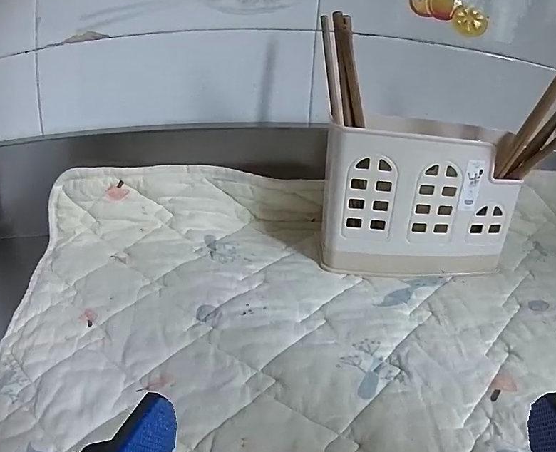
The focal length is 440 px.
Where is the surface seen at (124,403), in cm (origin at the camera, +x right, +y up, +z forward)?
(-10.9, -11.6, 27.1)

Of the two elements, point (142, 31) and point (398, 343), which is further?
point (142, 31)

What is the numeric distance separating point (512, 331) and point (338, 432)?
0.19 metres

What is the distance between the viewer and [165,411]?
0.11 metres

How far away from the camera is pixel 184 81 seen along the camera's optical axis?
47.1cm

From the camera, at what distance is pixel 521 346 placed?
1.031 feet

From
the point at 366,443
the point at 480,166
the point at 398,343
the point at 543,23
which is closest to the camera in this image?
the point at 366,443

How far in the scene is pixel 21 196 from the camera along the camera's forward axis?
502 millimetres

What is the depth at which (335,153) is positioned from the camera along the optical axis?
378 mm

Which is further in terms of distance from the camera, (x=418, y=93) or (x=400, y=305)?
(x=418, y=93)

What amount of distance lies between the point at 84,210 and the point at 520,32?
1.838 feet

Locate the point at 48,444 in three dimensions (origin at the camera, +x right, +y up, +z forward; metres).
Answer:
(-0.156, -0.134, 0.232)

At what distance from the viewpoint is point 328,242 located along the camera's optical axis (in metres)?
0.42

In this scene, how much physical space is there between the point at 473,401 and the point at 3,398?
0.34 metres

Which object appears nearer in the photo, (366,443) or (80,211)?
(366,443)

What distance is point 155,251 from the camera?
452 millimetres

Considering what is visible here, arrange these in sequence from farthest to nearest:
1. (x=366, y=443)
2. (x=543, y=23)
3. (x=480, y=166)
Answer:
(x=543, y=23)
(x=480, y=166)
(x=366, y=443)

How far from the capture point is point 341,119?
0.37 metres

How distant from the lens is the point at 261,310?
365mm

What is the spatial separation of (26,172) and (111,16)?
21.5 centimetres

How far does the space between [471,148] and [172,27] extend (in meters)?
0.34

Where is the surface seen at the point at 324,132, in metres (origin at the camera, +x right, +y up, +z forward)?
(0.050, 0.105, 0.484)

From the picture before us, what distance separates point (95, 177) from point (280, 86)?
0.759 ft
